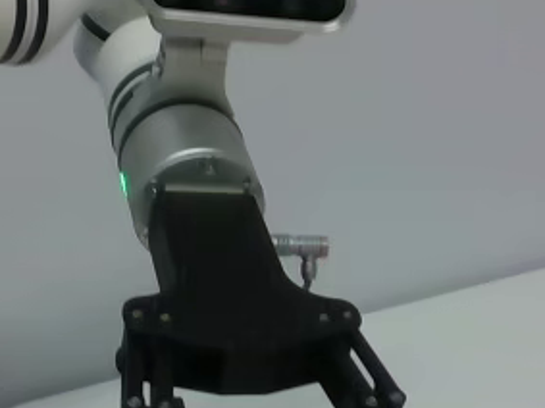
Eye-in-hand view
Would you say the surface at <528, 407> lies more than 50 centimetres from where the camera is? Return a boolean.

true

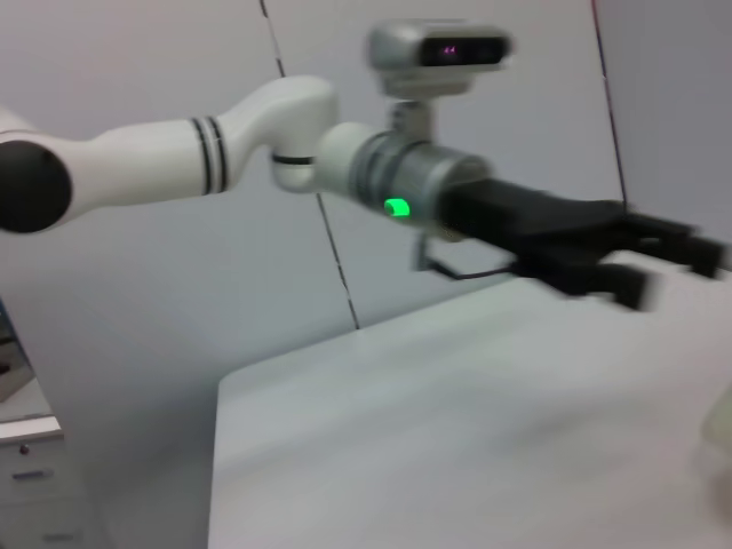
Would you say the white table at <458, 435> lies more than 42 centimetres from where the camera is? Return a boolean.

true

